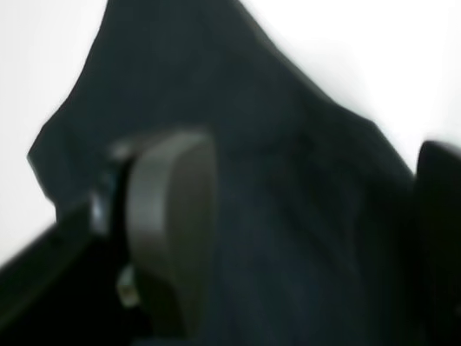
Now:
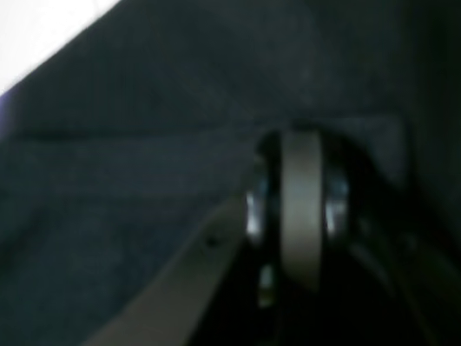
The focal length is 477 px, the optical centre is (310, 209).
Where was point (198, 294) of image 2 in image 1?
on the gripper
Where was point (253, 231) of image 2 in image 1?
on the gripper
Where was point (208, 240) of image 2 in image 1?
on the gripper
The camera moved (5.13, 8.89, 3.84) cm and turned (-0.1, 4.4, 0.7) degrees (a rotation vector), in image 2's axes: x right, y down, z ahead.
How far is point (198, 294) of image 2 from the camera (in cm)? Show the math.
Match in image 1: it moves with the camera, so can't triangulate
Estimated depth ≈ 7.3 cm
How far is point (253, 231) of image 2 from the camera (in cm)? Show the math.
Match in image 1: it moves with the camera, so can't triangulate
Estimated depth ≈ 9.0 cm
